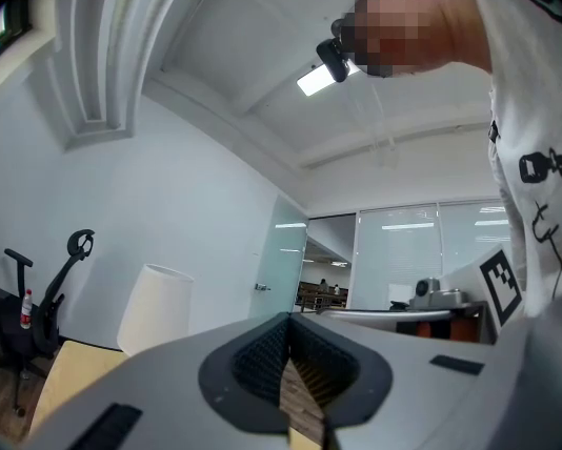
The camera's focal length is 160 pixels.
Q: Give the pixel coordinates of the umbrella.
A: no umbrella in view
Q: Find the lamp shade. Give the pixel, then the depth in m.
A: x=155, y=311, 0.22 m
